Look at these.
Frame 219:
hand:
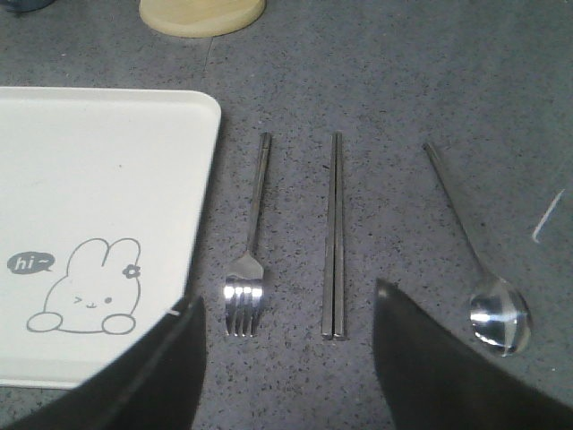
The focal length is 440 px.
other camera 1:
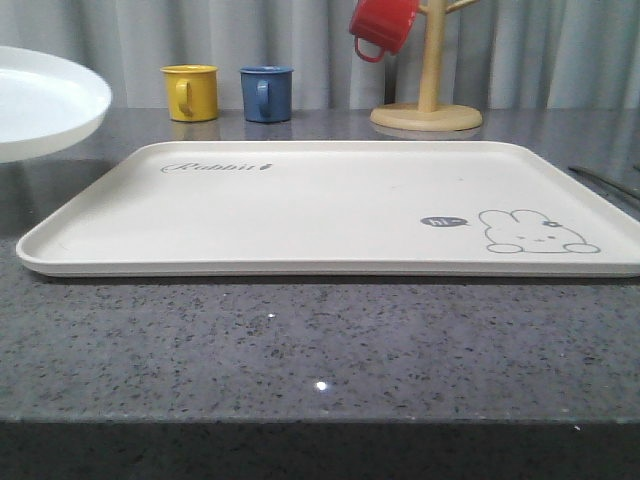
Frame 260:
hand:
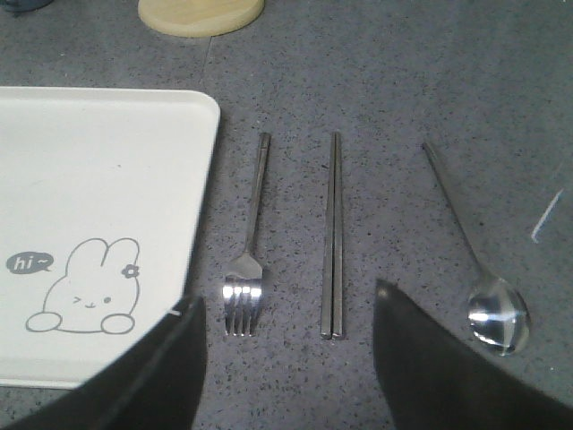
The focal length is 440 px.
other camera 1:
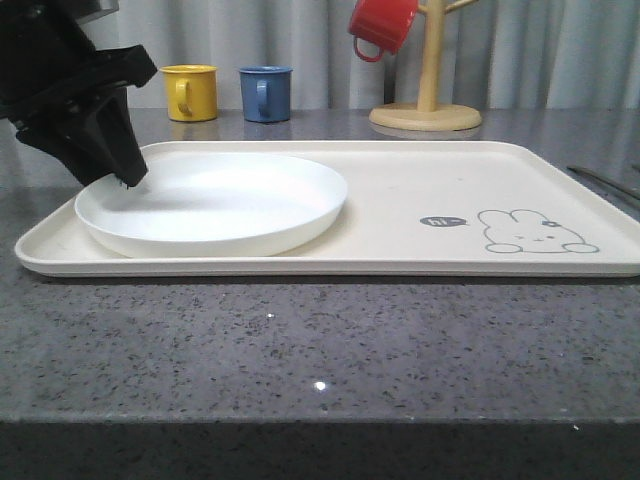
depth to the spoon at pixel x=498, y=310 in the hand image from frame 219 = 27.7 cm
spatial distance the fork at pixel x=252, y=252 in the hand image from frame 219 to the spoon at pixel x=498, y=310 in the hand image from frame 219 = 16.1 cm
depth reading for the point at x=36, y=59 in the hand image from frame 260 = 47.1 cm
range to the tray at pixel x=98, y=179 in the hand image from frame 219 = 35.6 cm
